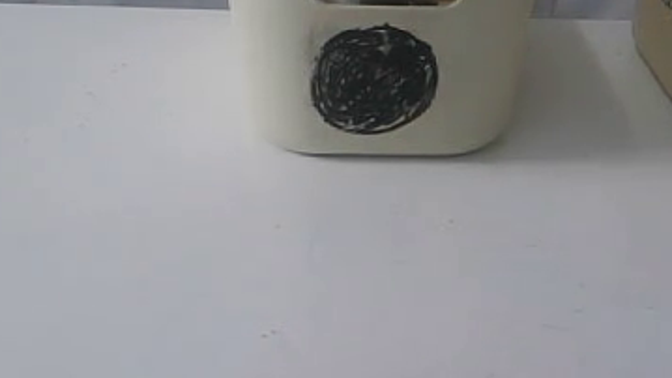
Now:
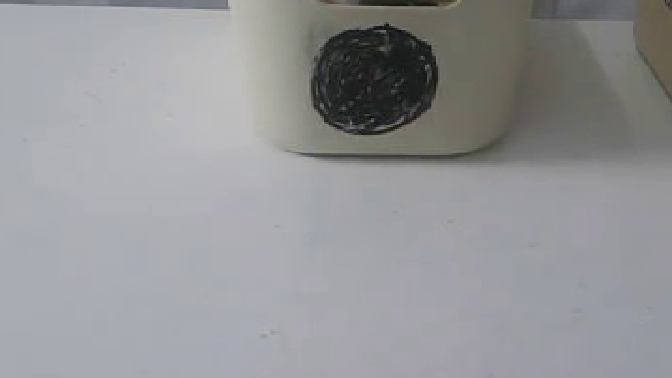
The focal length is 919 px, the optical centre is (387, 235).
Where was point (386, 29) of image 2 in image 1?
[386, 28]
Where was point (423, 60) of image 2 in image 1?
[423, 60]
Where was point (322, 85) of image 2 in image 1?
[323, 84]
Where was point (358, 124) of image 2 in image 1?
[358, 123]
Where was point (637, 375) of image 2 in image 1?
[635, 375]
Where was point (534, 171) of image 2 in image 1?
[533, 171]
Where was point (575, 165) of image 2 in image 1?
[575, 165]
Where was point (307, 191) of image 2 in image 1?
[307, 191]
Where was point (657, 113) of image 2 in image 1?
[657, 112]
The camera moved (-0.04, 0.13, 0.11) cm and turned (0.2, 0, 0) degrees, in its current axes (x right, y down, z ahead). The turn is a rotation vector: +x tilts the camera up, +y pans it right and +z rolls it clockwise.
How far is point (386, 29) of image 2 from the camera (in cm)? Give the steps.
Same point in image 1: (386, 28)
Lens distortion: small
Corrected for the turn = (386, 28) rotated by (-0.2, 0, 0) degrees = (386, 31)
Disparity in y = 31 − 29 = 2 px, too small to triangulate
Depth by eye ≈ 46.2 cm
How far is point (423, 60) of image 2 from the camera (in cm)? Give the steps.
Same point in image 1: (423, 60)
Lens distortion: small
Corrected for the turn = (423, 60) rotated by (-0.2, 0, 0) degrees = (423, 63)
Disparity in y = 63 − 60 = 3 px, too small to triangulate
Depth by eye ≈ 47.4 cm
